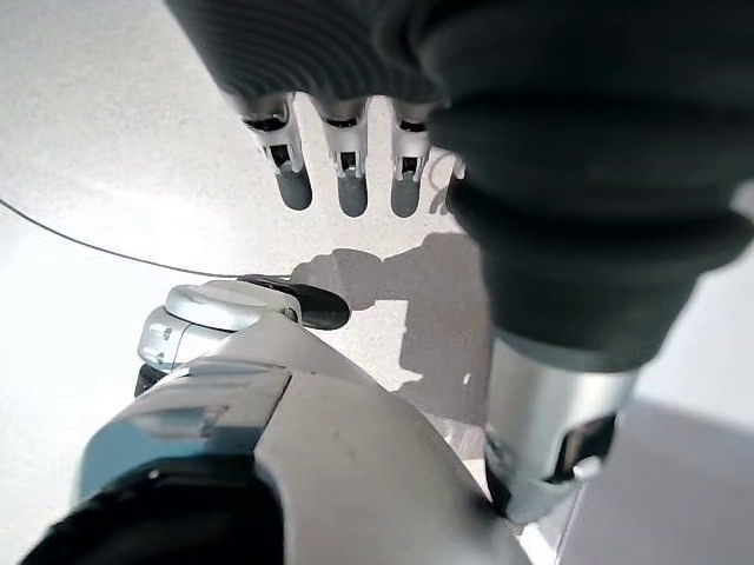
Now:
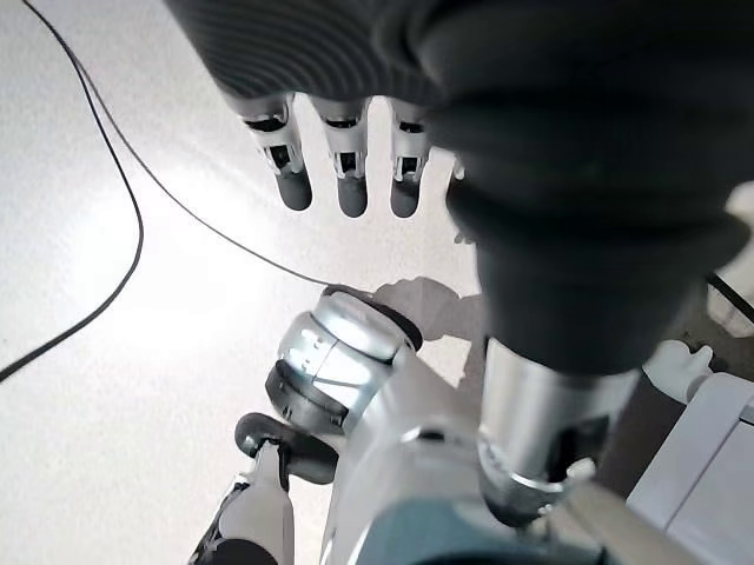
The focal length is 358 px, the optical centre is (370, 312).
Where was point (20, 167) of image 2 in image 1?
out of view
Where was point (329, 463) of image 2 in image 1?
hidden
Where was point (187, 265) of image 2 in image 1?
[82, 295]
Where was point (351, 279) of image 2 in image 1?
[262, 267]
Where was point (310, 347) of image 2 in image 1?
[161, 340]
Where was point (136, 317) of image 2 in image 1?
[43, 363]
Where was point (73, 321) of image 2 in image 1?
out of view
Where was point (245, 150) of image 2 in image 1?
[108, 159]
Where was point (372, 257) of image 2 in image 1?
[278, 239]
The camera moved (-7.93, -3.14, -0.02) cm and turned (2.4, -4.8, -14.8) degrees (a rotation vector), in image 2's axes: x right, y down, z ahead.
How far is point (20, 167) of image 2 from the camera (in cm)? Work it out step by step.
In image 1: out of view, so can't triangulate
Depth by eye ≈ 58.9 cm
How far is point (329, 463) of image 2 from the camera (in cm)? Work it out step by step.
In image 1: hidden, so can't triangulate
Depth by eye ≈ 65.4 cm
